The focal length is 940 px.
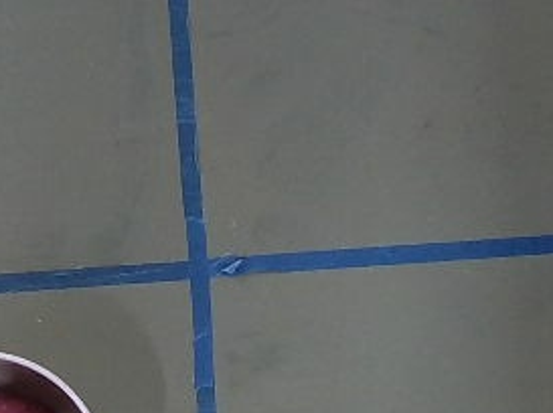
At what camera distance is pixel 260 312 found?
488 millimetres

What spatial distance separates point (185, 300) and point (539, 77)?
0.216 meters

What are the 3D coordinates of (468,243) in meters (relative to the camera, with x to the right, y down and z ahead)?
(0.099, 0.020, 0.501)

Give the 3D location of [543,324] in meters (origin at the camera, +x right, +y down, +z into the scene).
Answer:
(0.139, 0.063, 0.504)

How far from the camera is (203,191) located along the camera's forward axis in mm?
488

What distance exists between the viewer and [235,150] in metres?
0.490

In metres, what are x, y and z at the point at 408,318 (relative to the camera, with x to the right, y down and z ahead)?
(0.068, 0.059, 0.496)

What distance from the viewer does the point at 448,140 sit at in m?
0.503

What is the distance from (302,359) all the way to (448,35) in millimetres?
183

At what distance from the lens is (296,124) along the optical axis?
0.494 metres

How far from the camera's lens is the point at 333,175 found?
1.625 ft

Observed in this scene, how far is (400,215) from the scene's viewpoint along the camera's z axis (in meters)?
0.498

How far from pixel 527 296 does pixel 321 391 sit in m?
0.119

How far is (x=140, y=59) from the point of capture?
48.7 cm

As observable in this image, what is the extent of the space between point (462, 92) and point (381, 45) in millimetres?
48

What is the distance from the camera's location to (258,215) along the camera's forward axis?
1.608 feet

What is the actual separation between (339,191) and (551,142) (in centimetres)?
11.3

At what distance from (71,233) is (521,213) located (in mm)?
233
